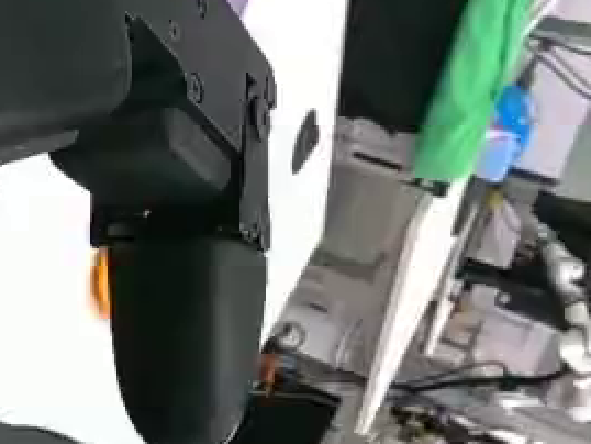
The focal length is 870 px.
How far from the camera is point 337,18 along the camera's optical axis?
73.1cm

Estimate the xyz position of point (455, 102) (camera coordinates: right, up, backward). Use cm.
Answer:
(17.5, 13.2, -104.3)

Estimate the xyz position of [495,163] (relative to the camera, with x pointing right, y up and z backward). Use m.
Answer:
(0.305, 0.086, -1.446)

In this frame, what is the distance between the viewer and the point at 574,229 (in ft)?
8.769

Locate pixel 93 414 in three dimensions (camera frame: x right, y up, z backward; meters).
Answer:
(-0.118, -0.112, -0.490)

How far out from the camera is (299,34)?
650 millimetres

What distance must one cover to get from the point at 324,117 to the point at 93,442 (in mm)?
392

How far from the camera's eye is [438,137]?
106.9 cm

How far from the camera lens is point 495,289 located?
2.771 meters

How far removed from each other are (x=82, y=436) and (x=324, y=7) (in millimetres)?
378

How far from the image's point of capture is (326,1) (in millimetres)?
690

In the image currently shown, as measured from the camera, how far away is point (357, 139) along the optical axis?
3.622ft

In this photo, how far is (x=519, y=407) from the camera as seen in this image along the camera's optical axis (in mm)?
2423

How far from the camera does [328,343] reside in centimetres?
261.5
